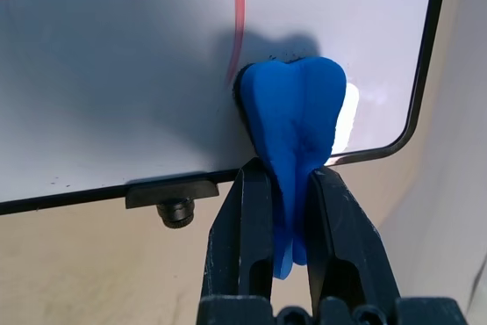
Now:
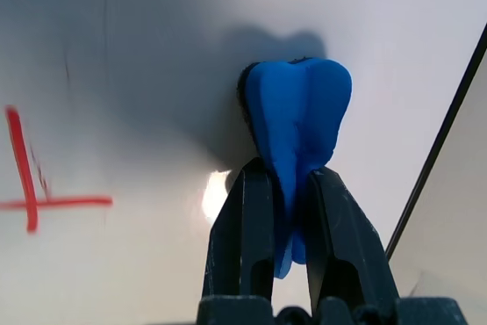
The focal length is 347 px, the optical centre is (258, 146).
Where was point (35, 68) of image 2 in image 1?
out of view
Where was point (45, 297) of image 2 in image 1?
[4, 164]
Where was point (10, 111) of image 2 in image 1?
out of view
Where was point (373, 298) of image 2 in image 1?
on the gripper
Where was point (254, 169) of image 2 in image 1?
on the gripper
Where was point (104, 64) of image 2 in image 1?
out of view
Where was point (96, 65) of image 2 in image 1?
out of view
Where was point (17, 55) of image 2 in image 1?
out of view
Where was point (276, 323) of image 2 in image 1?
on the gripper
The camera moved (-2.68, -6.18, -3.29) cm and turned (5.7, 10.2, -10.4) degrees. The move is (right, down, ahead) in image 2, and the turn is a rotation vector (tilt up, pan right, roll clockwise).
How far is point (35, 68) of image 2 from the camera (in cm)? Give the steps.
Match in image 1: out of view, so can't triangulate
Depth ≈ 10.5 cm
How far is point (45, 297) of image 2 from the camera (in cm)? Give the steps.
Match in image 1: (4, 164)
Lens distortion: small
Corrected for the turn = (4, 164) rotated by (-5.7, -10.2, 10.4) degrees = (-110, 144)
Parallax in x = -110 − 45 = -155 px
Pixels from centre = -110 − 258 = -368 px
Depth = (focal length × move right − pixels from centre × move ahead) ÷ parallax = (347 × (-2.68) − (-368) × (-3.29)) ÷ (-155) = (-929.96 − 1210.72) ÷ (-155) = -2140.68 ÷ (-155) = 13.8 cm
